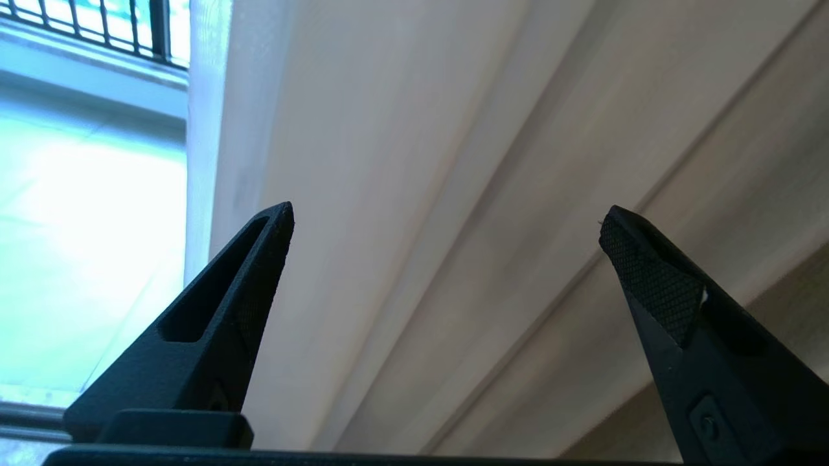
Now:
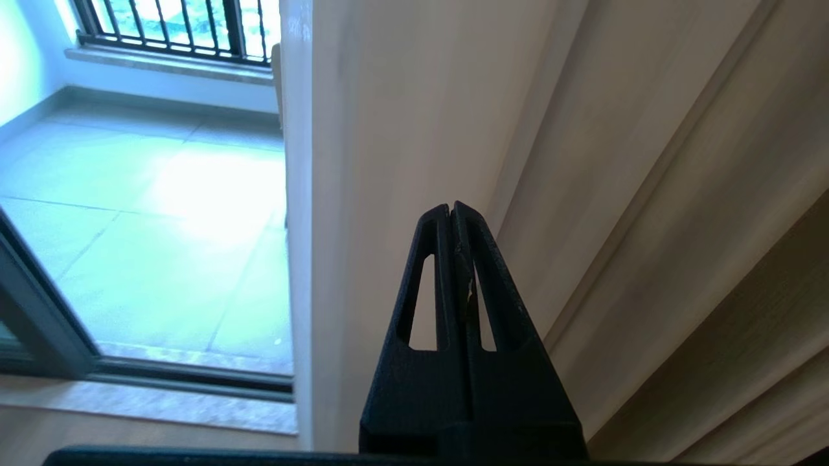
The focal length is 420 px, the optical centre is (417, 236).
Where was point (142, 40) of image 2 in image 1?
[44, 18]
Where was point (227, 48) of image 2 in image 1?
[148, 45]
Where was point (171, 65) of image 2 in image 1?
[77, 53]
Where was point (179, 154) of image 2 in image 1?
[75, 154]
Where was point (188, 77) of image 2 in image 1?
[98, 70]
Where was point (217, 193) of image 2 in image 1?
[118, 205]
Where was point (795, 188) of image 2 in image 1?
[637, 365]
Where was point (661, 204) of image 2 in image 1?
[541, 339]
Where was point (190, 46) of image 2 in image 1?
[104, 36]
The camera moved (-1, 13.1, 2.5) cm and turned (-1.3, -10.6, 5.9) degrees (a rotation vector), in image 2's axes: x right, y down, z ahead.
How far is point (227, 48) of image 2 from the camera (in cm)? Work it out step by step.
Match in image 1: (148, 45)
Lens distortion: small
Without the rotation = (148, 45) rotated by (1.3, 10.6, -5.9) degrees = (229, 75)
Shift in y = 75 - 48 = 27 px
Pixels from centre = 75 - 236 = -161 px
Depth = (focal length · move down - pixels from centre · move ahead) / shift = (420 · 13.1 - (-161) · 2.5) / 27 = (5502 - (-402.5)) / 27 = 5904.5 / 27 = 218.7 cm
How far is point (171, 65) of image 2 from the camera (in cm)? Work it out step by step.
Match in image 1: (77, 53)
Lens distortion: small
Without the rotation = (77, 53) rotated by (1.3, 10.6, -5.9) degrees = (173, 93)
Shift in y = 93 - 65 = 28 px
Pixels from centre = 93 - 236 = -143 px
Depth = (focal length · move down - pixels from centre · move ahead) / shift = (420 · 13.1 - (-143) · 2.5) / 28 = (5502 - (-357.5)) / 28 = 5859.5 / 28 = 209.3 cm
